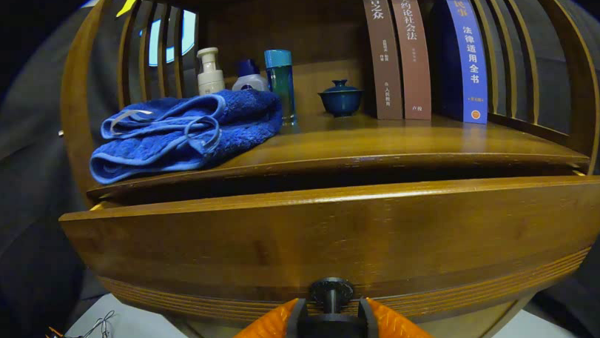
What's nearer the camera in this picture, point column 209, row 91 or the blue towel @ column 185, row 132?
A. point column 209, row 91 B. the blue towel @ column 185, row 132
B
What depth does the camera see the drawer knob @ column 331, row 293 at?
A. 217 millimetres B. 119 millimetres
B
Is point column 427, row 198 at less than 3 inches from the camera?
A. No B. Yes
A
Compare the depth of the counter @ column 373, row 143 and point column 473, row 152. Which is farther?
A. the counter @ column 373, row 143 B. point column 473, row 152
A
